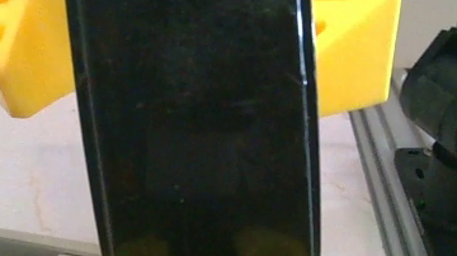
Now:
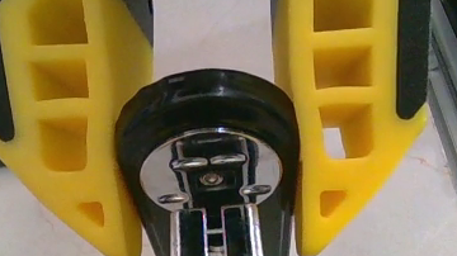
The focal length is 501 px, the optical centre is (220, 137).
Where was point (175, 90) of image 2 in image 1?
moved
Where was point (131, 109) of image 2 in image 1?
moved
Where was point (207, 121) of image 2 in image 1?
moved
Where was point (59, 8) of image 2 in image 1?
moved
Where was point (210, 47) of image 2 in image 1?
hidden
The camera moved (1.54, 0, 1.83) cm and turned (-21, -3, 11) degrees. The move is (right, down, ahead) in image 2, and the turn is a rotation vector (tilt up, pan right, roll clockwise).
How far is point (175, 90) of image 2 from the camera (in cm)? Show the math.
Match in image 1: it moved, so can't triangulate
Depth by eye ~ 8.6 cm
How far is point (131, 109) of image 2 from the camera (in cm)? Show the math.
Match in image 1: it moved, so can't triangulate
Depth by eye ~ 9.0 cm
